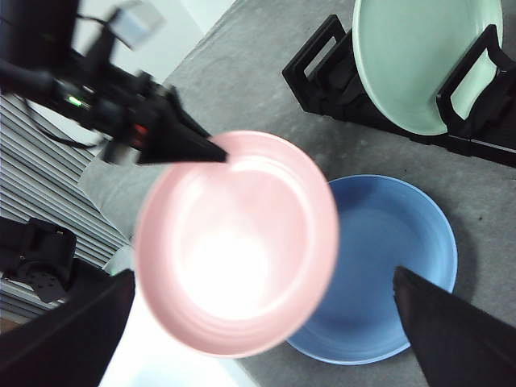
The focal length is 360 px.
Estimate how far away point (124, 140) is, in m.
0.306
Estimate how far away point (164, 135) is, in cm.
31.2
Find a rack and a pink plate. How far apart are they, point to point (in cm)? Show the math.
Rack: at (323, 72), depth ≈ 48.7 cm
Pink plate: at (234, 241), depth ≈ 33.7 cm
Gap across the image ≈ 23.2 cm
Depth gap = 48.7 - 33.7 = 15.0 cm
Total distance = √(gap across the image² + depth gap²) = √(23.2² + 15.0²) = 27.6 cm
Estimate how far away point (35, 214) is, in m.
1.456
